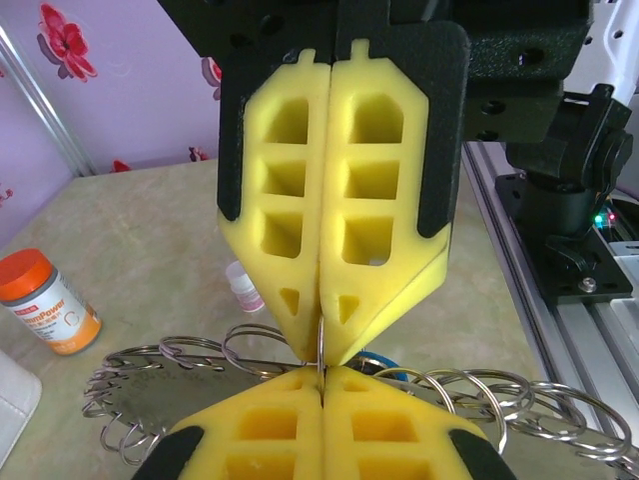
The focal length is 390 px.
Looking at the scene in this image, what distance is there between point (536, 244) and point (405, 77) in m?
0.37

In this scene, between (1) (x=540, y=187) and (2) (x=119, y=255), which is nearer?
(1) (x=540, y=187)

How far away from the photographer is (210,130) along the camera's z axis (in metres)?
0.73

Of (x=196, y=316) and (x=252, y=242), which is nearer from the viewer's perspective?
(x=252, y=242)

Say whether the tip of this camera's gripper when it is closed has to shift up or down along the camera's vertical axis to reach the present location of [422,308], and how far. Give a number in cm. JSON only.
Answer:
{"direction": "down", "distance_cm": 3.5}

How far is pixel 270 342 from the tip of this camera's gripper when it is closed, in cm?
29.0

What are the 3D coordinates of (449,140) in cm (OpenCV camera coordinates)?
(2.4, -1.9, 7.3)

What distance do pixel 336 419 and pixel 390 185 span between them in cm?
4.7

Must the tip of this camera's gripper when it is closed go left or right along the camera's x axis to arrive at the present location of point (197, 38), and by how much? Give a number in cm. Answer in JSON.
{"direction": "left", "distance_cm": 3.4}

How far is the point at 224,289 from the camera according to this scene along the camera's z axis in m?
0.44

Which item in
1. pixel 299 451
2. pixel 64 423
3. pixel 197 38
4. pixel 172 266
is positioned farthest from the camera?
pixel 172 266

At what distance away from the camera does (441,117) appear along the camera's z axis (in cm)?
7.4

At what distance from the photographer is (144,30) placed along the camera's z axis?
0.63m

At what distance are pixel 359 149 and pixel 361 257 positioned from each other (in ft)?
0.08

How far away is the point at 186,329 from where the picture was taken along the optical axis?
0.41 metres

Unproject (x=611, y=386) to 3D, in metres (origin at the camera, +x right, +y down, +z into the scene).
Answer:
(0.214, 0.108, 0.285)

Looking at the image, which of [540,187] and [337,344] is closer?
[337,344]

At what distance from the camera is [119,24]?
2.046 feet

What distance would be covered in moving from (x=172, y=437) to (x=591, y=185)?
0.38 metres

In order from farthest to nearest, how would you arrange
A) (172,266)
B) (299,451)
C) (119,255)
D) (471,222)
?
(119,255) → (172,266) → (471,222) → (299,451)

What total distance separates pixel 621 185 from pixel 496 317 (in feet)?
0.81

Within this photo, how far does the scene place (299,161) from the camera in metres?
0.08

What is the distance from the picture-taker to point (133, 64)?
0.66 meters

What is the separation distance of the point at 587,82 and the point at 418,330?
9.48 inches

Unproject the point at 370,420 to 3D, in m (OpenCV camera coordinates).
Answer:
(0.009, 0.033, 0.072)

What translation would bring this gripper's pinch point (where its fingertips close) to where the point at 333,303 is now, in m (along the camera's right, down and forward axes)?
(0.002, -0.016, -0.013)

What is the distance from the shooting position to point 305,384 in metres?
0.08
